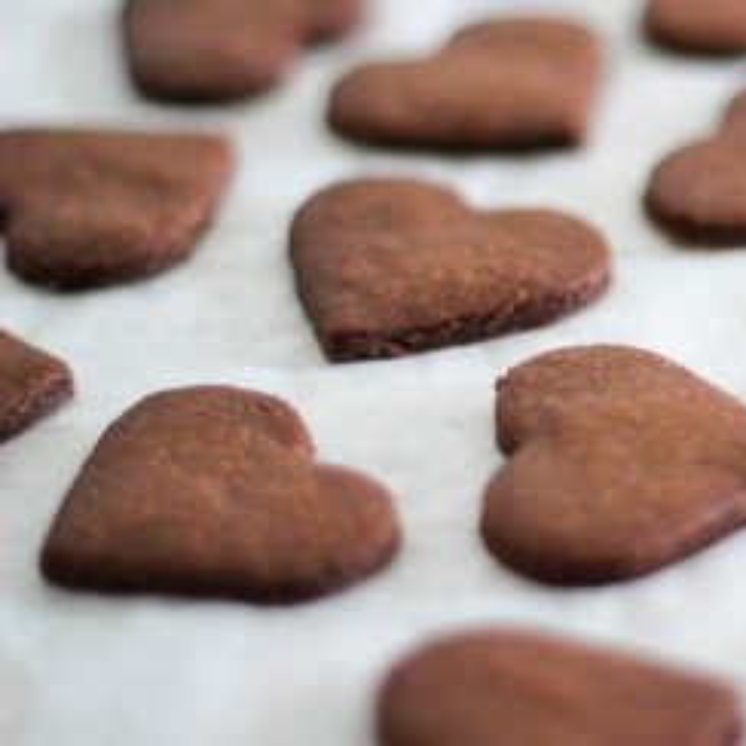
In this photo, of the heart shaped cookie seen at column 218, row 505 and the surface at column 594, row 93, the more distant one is the surface at column 594, row 93.
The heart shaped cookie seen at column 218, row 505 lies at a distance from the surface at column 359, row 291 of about 61mm.
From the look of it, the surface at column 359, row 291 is 484mm from the camera.
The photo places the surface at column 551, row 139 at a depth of 534mm.
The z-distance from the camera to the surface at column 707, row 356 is 481mm.
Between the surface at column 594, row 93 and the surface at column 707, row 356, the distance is 88mm.
